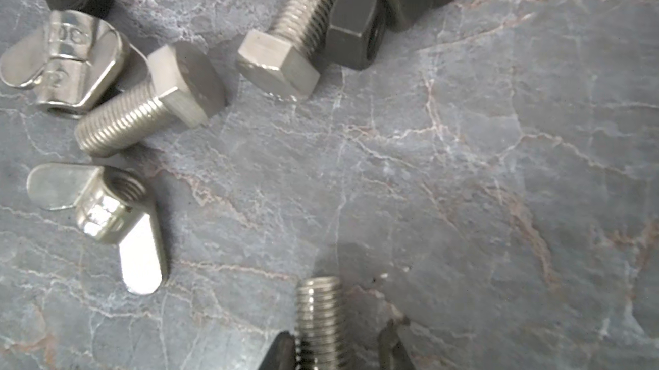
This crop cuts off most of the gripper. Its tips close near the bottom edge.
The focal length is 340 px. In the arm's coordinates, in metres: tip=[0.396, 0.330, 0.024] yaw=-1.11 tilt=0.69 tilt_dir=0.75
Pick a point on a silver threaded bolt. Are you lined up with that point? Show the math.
Silver threaded bolt: at (134, 115)
Spot straight below the gripper: (329, 351)
Gap right in the image ≈ -0.062 m
Gap up in the image ≈ 0.066 m
Image right, in the arm's axes = (cos(yaw), sin(yaw)) = (cos(-1.11), sin(-1.11)) = (0.445, -0.896)
Image up, in the arm's axes = (-sin(yaw), cos(yaw)) = (0.896, 0.445)
Move = gap right × image right + gap up × image up = -0.062 × (0.445, -0.896) + 0.066 × (0.896, 0.445) = (0.032, 0.085) m
New position = tip + move = (0.396, 0.330) + (0.032, 0.085) = (0.428, 0.415) m
Length of the move = √(0.032² + 0.085²) = 0.091 m
Lined up (within 0.02 m)? 0.091 ≥ 0.02, so no
